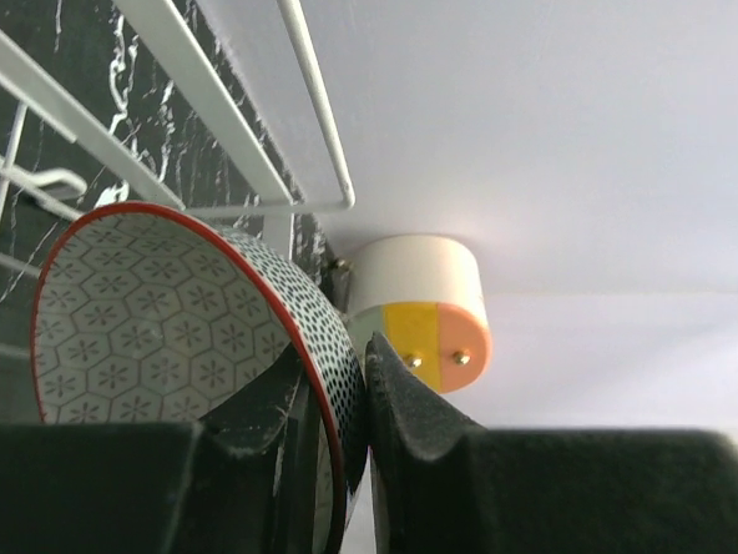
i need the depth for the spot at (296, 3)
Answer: 11.2 cm
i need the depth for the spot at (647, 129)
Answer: 55.7 cm
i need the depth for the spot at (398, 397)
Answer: 9.0 cm
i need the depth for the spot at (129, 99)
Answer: 28.0 cm
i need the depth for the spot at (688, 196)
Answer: 68.4 cm
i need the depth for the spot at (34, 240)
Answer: 20.7 cm
